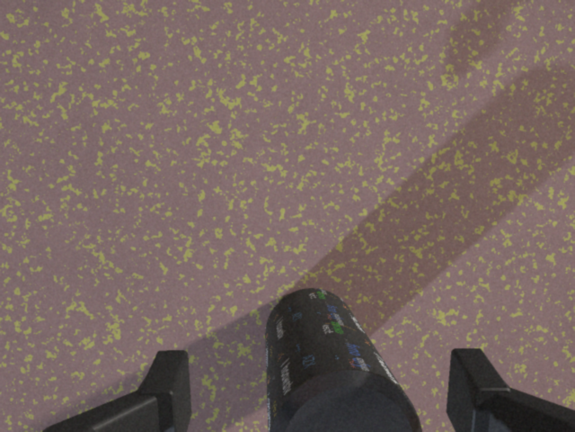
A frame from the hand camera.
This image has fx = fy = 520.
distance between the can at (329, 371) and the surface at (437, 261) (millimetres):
153
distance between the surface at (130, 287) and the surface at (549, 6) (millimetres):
289
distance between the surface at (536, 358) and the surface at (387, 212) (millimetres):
128
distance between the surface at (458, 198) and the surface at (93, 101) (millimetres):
215
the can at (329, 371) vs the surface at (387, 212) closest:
can at (329, 371)
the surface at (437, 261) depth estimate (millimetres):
308
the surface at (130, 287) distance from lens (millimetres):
300
